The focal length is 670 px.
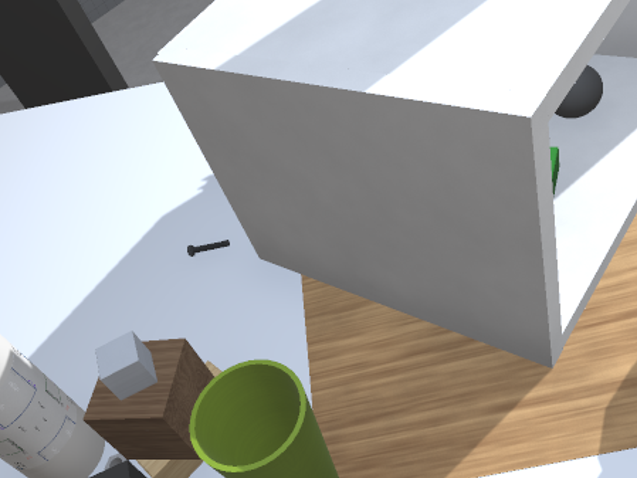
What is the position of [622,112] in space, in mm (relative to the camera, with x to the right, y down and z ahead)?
(240, -99, 549)

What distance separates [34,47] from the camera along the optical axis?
1645mm

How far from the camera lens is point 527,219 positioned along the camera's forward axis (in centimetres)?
34.3

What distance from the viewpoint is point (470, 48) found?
1.124 feet

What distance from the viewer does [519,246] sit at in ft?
1.188

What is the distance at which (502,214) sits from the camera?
13.84 inches

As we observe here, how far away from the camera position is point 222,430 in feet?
1.250

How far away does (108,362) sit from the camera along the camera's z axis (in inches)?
15.54

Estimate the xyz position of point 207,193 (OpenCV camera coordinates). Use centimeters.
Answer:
(-11.1, -4.5, 66.7)

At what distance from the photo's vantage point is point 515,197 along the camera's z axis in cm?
33.7

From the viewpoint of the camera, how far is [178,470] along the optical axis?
44.3 centimetres
